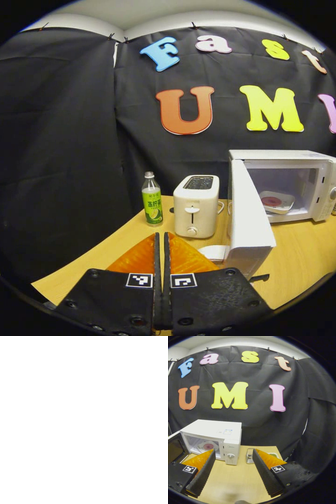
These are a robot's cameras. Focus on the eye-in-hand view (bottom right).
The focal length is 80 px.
From the camera's viewpoint, the farther of the surface at (241,446) and the microwave oven at (214,438) is the surface at (241,446).
The surface at (279,416) lies at roughly 75 centimeters from the camera.
Between the surface at (239,412) and the surface at (220,445), the one that comes first in depth is the surface at (220,445).
In the real scene, the surface at (241,446) and the surface at (279,416) are separated by 52 centimeters, point to point.
